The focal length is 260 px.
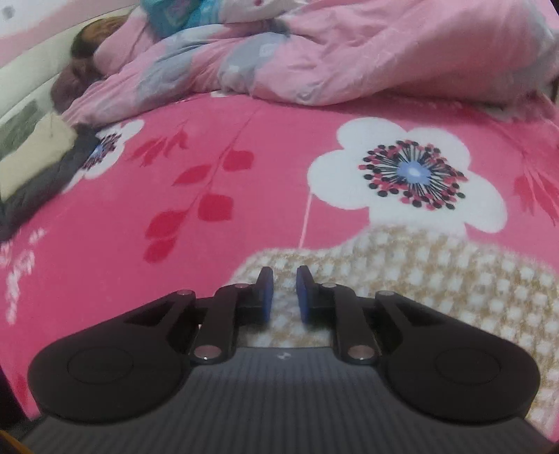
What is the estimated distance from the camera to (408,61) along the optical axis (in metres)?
0.279

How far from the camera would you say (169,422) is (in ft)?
0.116

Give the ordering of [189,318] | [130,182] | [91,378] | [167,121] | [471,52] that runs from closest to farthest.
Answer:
[91,378]
[189,318]
[471,52]
[130,182]
[167,121]

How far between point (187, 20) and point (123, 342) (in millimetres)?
818

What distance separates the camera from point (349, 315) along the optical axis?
76 millimetres

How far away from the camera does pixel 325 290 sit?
96 millimetres

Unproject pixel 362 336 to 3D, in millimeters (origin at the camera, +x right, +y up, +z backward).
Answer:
(22, -32, -65)

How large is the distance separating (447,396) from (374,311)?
0.045m

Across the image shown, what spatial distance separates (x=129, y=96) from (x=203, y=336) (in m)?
0.652

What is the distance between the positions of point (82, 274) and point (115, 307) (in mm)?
87

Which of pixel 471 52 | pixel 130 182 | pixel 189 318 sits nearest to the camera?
pixel 189 318

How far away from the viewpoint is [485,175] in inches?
10.58

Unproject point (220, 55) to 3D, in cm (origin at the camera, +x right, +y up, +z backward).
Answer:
(-15.1, 39.5, -51.3)

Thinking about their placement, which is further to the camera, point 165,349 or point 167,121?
point 167,121

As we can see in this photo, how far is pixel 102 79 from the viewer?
0.670m

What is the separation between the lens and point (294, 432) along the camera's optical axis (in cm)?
3.6

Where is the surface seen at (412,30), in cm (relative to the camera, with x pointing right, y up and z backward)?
(18.2, 27.3, -26.2)

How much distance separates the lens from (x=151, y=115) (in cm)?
54.1

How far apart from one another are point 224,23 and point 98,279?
63.0 cm

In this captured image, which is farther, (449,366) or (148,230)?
(148,230)

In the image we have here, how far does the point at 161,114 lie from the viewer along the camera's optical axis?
0.534 metres

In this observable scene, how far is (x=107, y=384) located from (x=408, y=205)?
0.281m

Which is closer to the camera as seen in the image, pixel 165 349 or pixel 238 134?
pixel 165 349
